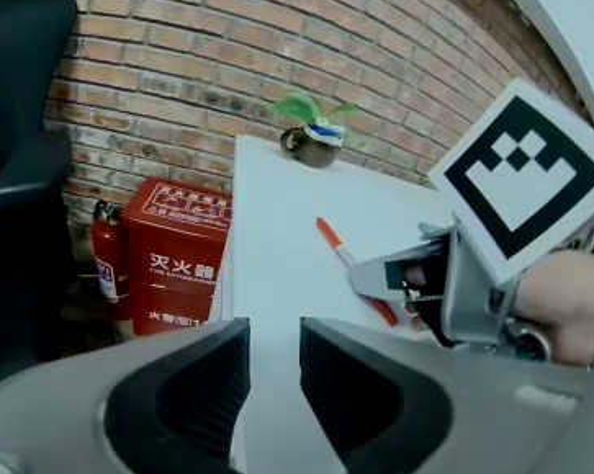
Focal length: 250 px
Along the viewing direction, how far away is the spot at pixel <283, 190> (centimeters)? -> Roughly 33.6 centimeters
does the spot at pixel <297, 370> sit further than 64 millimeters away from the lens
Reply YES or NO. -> YES
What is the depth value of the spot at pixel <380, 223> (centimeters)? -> Roughly 36.1 centimeters
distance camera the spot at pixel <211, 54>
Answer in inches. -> Roughly 18.3 inches
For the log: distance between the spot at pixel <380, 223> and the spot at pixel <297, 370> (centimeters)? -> Roughly 26.8 centimeters
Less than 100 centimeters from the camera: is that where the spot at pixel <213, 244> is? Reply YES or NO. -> YES
